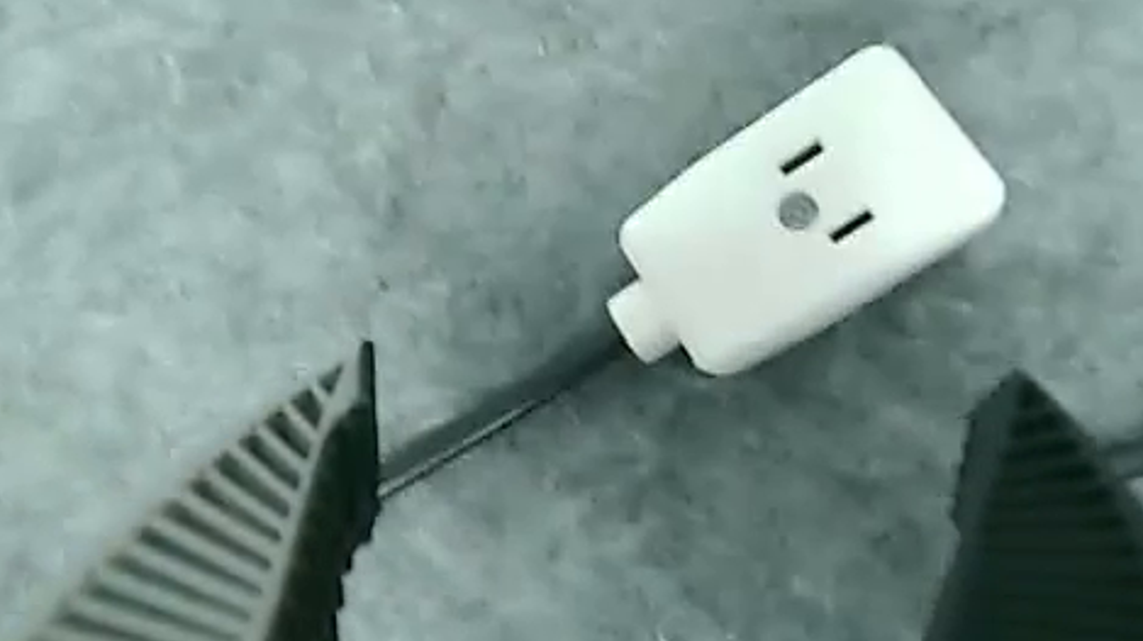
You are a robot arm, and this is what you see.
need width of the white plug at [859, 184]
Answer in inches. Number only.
1.2
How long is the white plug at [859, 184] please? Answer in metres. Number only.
0.058
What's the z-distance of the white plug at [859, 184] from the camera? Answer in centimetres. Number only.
15.9
